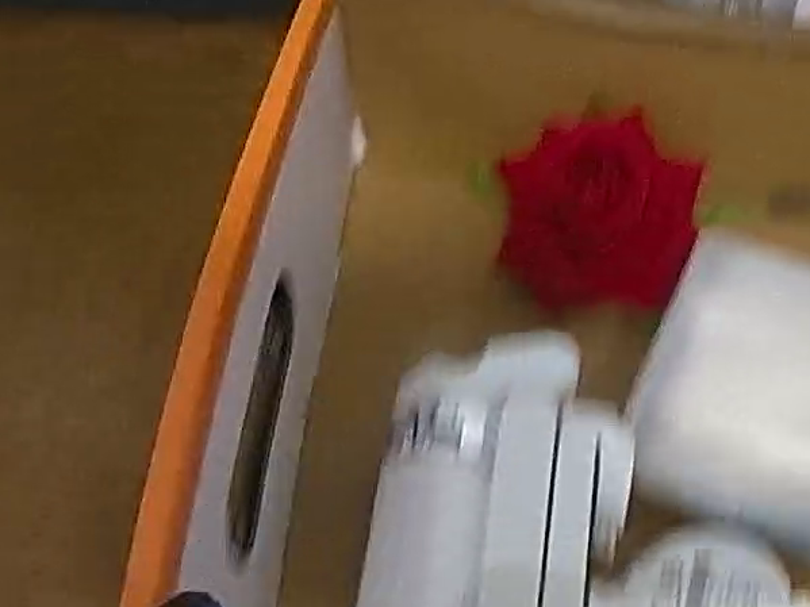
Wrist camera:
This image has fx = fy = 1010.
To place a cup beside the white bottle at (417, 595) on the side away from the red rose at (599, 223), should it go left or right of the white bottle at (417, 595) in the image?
left
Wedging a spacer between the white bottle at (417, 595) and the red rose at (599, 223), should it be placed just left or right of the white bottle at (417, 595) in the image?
right
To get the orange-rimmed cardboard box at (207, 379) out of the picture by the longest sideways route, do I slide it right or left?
right
